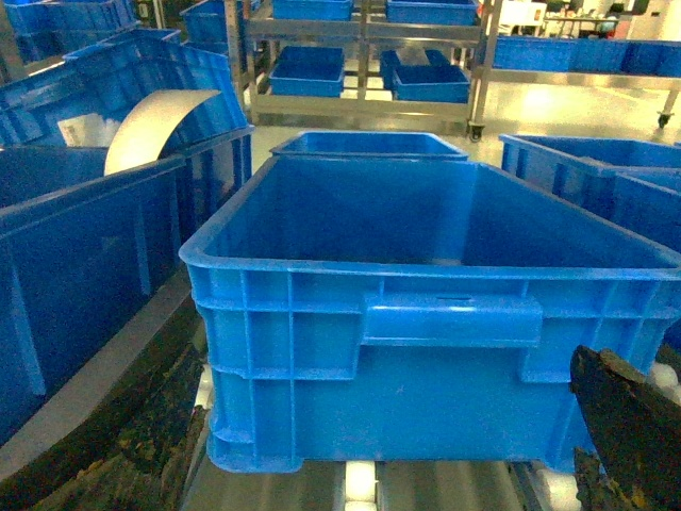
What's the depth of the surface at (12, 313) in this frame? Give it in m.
0.321 metres
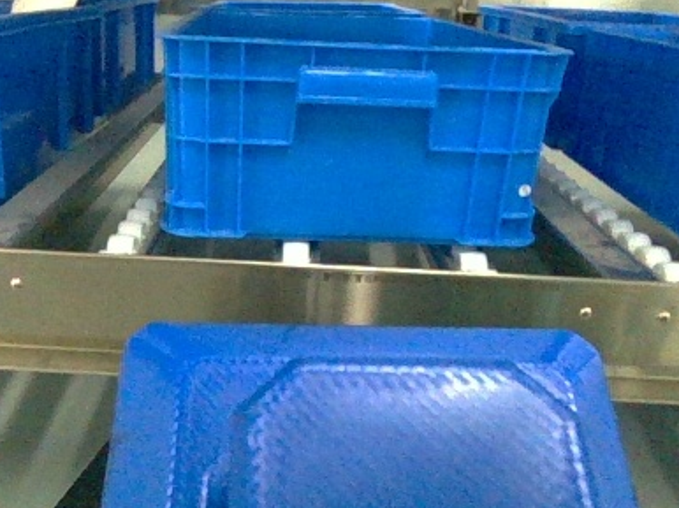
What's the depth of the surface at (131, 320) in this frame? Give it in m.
0.508 metres
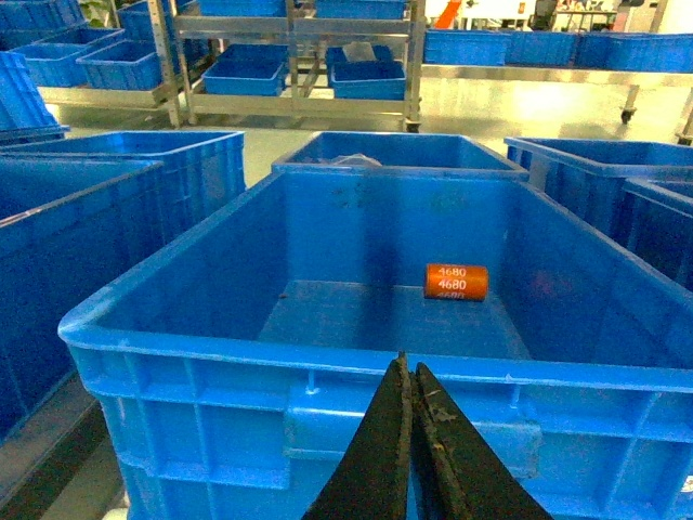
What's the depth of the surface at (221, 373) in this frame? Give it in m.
0.184 metres
